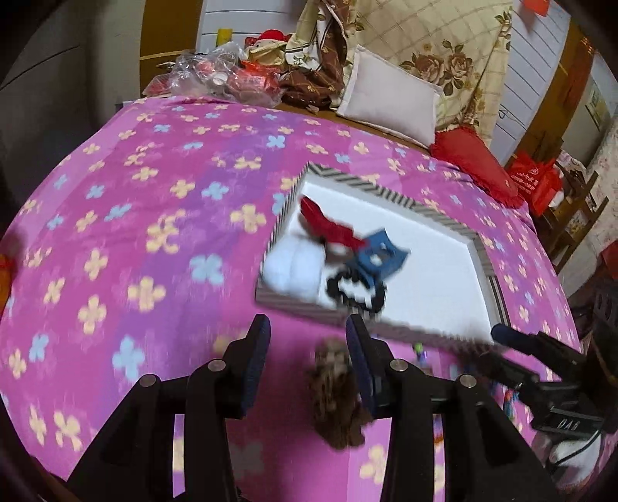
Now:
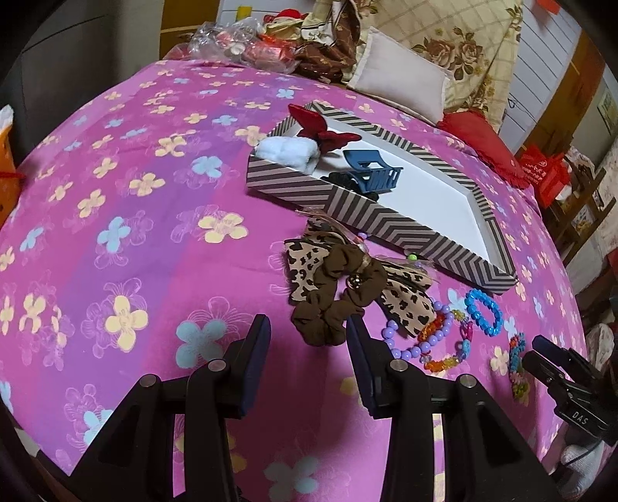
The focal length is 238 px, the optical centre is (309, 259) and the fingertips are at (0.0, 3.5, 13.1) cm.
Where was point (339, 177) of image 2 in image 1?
[347, 274]
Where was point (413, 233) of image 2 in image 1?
[421, 334]
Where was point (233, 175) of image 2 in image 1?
[237, 278]
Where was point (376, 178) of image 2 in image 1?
[385, 269]
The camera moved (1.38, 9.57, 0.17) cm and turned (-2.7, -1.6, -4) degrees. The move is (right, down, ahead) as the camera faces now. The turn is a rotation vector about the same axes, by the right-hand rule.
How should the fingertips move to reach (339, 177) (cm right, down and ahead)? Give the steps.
In image 1: (347, 274)
Lens distortion: small
With the camera's turn undone = (347, 274) rotated by (2.7, 1.6, 4) degrees = (353, 266)
Disparity in y = 266 - 177 = 89 px
Pixels from centre = 266 - 259 = 7 px
Depth = (focal length × move down - pixels from centre × move ahead) / disparity = (238 × 9.57 - 7 × 0.17) / 89 = (2277.66 - 1.19) / 89 = 2276.47 / 89 = 25.6 cm
Right of the camera ≈ 3.4 cm
Down from the camera ≈ -9.3 cm
Offset = (right, down, depth) - fingertips = (3.4, -9.3, 25.6) - (0.0, 3.5, 13.1) = (3.4, -12.8, 12.5) cm
If I closed now, would that point be between the fingertips? no
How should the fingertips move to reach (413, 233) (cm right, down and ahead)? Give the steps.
In image 1: (421, 334)
Lens distortion: too large to triangulate
Depth ≈ 20.1 cm
Right of the camera ≈ 9.5 cm
Down from the camera ≈ -2.3 cm
Offset = (right, down, depth) - fingertips = (9.5, -2.3, 20.1) - (0.0, 3.5, 13.1) = (9.5, -5.8, 7.0) cm
If I closed now, would that point be between the fingertips? no
